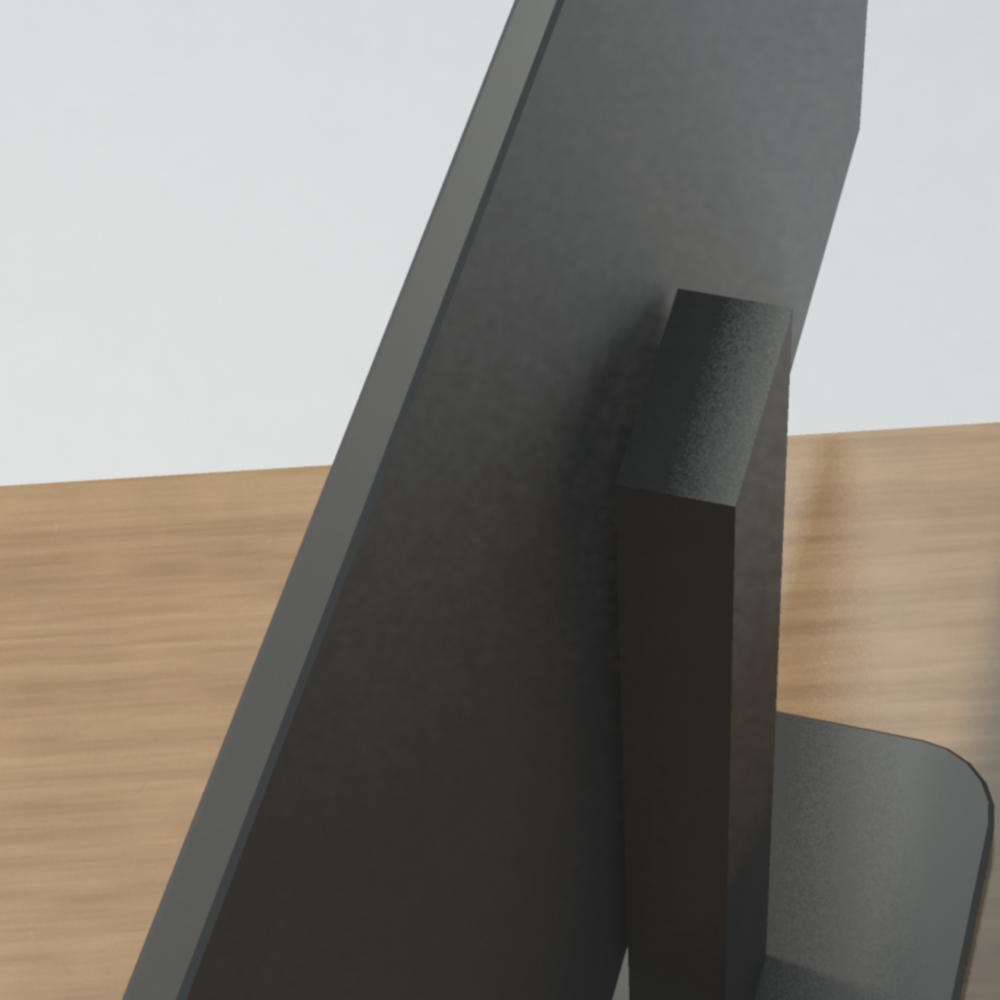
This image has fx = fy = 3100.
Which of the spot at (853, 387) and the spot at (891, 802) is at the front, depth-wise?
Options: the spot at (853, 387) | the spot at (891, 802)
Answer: the spot at (891, 802)
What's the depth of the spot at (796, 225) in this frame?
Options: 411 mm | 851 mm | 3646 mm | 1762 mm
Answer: 851 mm
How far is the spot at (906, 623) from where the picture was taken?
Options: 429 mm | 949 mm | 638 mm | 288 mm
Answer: 949 mm
